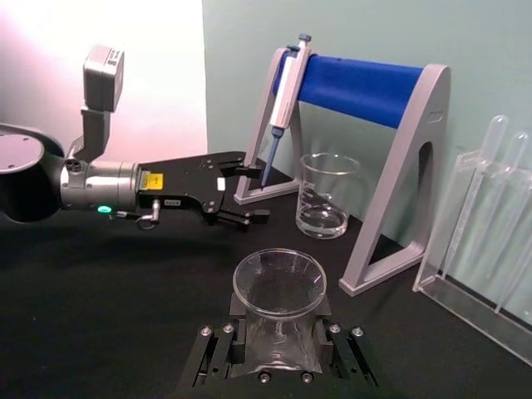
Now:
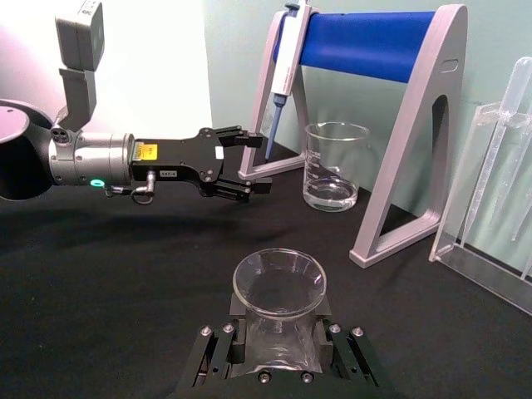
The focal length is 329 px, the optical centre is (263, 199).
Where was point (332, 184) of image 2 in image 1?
[323, 212]
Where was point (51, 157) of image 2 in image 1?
[63, 184]
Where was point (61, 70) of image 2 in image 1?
[82, 110]
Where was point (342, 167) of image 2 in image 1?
[334, 194]
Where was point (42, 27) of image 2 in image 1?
[47, 44]
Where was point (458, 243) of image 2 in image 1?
[440, 274]
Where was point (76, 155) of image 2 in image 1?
[87, 183]
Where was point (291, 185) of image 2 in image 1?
[284, 211]
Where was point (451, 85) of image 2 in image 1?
[436, 133]
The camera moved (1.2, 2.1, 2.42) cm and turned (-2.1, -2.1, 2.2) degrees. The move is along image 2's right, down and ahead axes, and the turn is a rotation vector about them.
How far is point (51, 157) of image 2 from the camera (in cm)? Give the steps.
In image 1: (63, 184)
Lens distortion: small
Corrected for the turn = (63, 184) rotated by (2.1, 2.1, -2.2) degrees = (78, 180)
Parallax in x = 78 − 51 = 27 px
Pixels from centre = 78 − 263 = -185 px
Depth = (focal length × move right − pixels from centre × move ahead) / parallax = (329 × 1.2 − (-185) × 2.42) / 27 = (394.8 − (-447.7)) / 27 = 842.5 / 27 = 31.2 cm
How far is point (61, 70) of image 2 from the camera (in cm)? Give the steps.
In image 1: (82, 110)
Lens distortion: small
Corrected for the turn = (82, 110) rotated by (2.1, 2.1, -2.2) degrees = (92, 106)
Parallax in y = 106 − 70 = 36 px
Pixels from centre = 106 − 199 = -93 px
Depth = (focal length × move down − pixels from centre × move ahead) / parallax = (329 × 2.1 − (-93) × 2.42) / 36 = (690.9 − (-225.06)) / 36 = 915.96 / 36 = 25.4 cm
